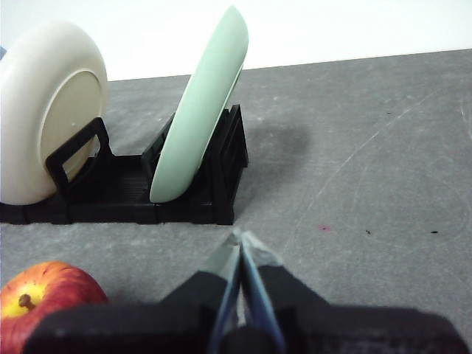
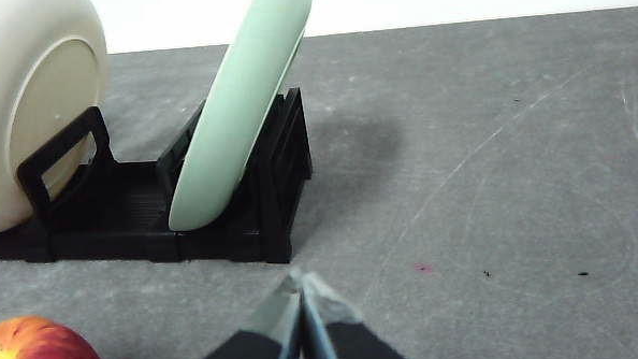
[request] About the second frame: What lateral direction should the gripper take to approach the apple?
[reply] Left.
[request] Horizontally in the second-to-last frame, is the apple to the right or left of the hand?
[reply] Left.
